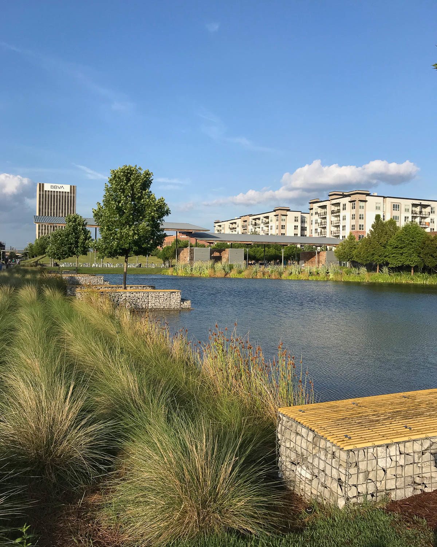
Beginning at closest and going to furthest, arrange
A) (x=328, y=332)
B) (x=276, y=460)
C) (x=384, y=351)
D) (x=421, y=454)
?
(x=421, y=454)
(x=276, y=460)
(x=384, y=351)
(x=328, y=332)

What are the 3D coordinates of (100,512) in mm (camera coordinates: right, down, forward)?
(-715, 1451, 2672)

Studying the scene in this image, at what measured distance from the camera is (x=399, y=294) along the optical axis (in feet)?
76.6

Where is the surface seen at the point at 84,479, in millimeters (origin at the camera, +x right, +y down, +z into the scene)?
(-933, 1436, 3070)

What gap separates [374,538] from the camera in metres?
2.31

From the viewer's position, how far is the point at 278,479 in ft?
10.5

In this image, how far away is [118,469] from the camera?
3.26 metres

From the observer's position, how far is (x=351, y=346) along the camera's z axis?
941cm

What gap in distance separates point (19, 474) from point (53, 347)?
2.53 meters

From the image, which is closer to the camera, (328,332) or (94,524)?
(94,524)

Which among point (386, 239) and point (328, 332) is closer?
point (328, 332)

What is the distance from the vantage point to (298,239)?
56688 mm

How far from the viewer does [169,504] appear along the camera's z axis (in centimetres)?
252

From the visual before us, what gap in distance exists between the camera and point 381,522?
2.46 metres

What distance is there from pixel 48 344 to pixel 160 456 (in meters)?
3.24

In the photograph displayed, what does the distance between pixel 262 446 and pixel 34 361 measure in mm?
2460

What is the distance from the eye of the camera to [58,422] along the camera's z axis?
126 inches

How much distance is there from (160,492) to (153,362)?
2687 millimetres

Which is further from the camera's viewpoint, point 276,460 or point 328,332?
point 328,332

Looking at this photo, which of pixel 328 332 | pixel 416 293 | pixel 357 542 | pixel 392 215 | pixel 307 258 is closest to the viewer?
pixel 357 542

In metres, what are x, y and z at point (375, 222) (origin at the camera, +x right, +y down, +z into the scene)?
(14.25, -4.58, 40.00)

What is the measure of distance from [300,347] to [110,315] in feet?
13.1

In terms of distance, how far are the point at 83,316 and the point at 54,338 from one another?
225 cm
